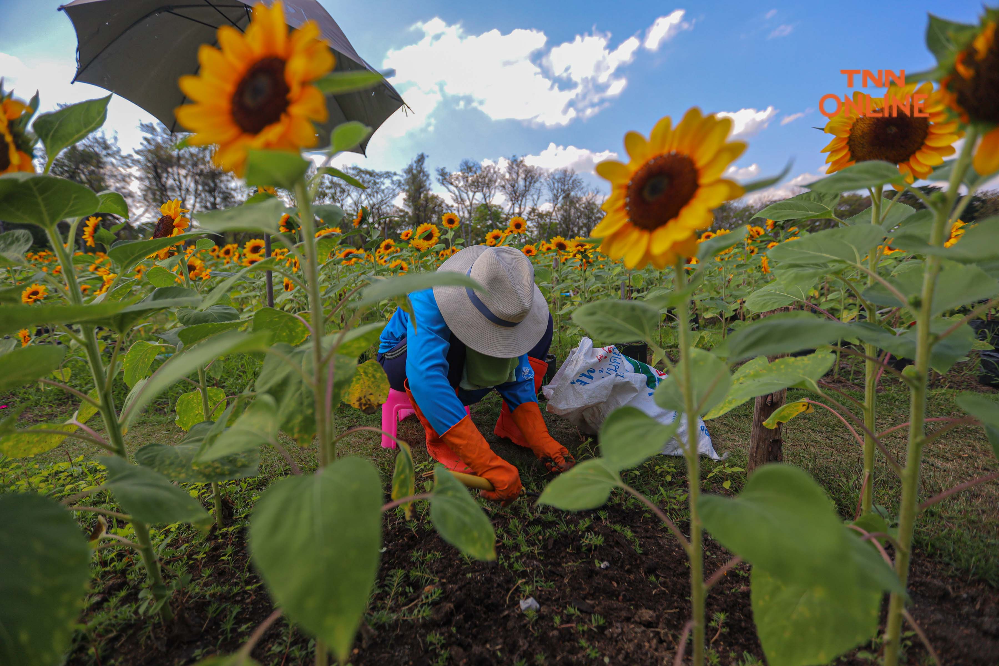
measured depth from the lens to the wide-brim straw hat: 58.8 in
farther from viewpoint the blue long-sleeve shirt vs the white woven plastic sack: the white woven plastic sack
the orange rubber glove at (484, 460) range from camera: 55.0 in
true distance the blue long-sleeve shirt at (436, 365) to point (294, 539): 37.7 in
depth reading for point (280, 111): 25.0 in
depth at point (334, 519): 22.3 in
